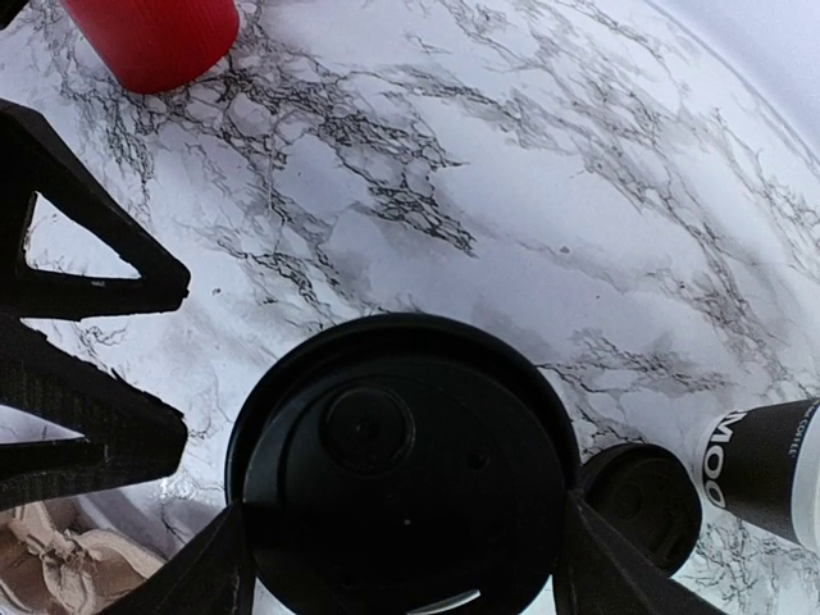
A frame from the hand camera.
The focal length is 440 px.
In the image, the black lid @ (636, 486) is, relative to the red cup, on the right.
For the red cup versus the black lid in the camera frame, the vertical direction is up.
